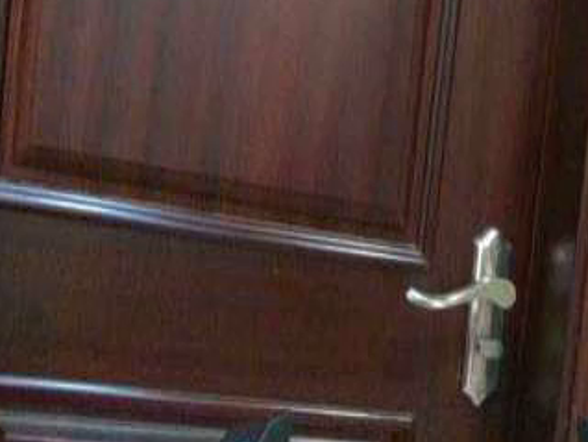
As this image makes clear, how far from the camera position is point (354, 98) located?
2.035 feet

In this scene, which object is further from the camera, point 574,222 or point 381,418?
point 381,418

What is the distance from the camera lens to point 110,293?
2.033 feet

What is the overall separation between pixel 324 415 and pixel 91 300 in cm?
24.2

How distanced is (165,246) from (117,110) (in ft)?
0.35

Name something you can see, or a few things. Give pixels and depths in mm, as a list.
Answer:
- dark wooden door (232, 113): 617 mm

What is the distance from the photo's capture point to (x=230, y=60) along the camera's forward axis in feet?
2.02

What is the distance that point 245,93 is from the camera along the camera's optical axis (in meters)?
0.62

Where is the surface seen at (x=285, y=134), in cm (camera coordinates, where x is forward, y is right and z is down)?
(62.0, -0.5, -6.6)

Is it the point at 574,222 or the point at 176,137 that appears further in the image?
the point at 176,137

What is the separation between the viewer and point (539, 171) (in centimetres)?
62.0

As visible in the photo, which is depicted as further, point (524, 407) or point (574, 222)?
point (524, 407)

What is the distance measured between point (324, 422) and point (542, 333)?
23.8 centimetres

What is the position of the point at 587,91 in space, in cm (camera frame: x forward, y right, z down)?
(55.0, 28.8, -9.6)

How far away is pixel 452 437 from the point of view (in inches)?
25.07

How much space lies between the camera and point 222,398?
0.63m

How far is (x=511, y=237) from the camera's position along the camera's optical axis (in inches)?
24.78

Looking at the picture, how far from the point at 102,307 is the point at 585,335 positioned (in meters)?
0.46
